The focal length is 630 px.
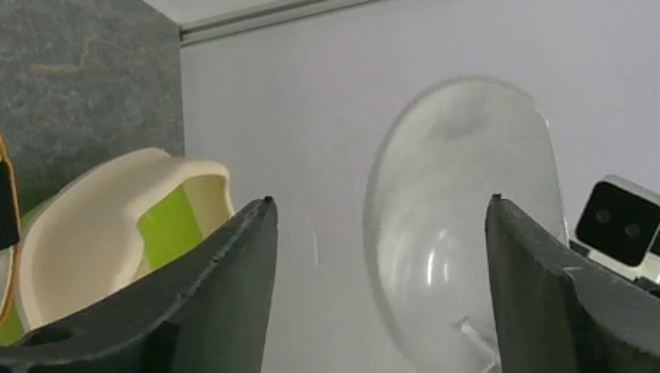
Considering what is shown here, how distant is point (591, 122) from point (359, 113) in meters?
0.325

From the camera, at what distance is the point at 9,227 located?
25.4 centimetres

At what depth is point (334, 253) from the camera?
0.898 metres

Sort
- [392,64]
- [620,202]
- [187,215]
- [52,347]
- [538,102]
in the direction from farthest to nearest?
[392,64], [538,102], [187,215], [620,202], [52,347]

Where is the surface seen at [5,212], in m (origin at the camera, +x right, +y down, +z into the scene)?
(-0.123, 0.009, 0.252)

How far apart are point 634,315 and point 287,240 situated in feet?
2.791

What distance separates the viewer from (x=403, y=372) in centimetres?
84.7

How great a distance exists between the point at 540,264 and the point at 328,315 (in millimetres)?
808

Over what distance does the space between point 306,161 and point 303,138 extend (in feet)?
0.117

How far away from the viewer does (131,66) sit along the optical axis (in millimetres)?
834

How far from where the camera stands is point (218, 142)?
97.9 cm

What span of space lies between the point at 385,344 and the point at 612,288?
2.606ft

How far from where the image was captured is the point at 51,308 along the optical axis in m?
0.518

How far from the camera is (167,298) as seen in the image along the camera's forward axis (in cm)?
9.1

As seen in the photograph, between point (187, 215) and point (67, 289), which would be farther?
point (187, 215)

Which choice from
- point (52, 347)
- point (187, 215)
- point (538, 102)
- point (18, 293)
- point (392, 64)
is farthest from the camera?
point (392, 64)

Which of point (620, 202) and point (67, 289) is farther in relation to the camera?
point (67, 289)

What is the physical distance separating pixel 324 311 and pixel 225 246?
2.609ft

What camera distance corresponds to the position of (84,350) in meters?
0.070

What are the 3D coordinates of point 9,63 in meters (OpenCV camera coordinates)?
(-0.313, -0.123, 0.638)

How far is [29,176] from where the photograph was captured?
64.4 centimetres

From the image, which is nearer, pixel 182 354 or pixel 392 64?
pixel 182 354

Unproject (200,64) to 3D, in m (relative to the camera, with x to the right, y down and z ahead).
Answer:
(-0.202, -0.195, 1.006)
